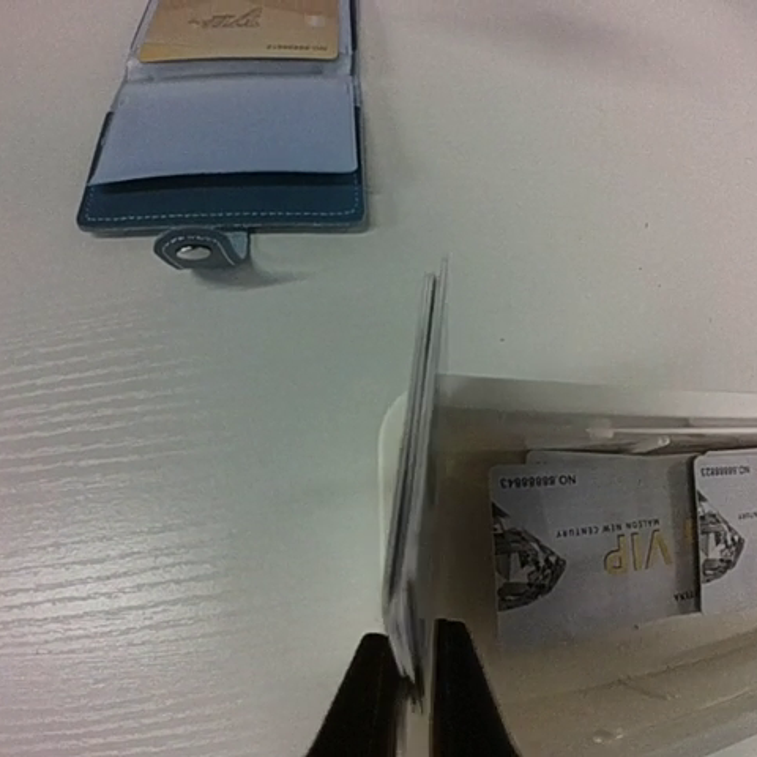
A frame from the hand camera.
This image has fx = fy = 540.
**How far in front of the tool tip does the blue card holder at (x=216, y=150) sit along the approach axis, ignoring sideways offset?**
131mm

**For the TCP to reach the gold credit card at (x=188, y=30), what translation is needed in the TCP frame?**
left 90mm; up 140mm; forward 177mm

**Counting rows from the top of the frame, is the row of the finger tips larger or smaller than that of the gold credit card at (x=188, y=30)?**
larger

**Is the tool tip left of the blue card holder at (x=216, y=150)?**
no

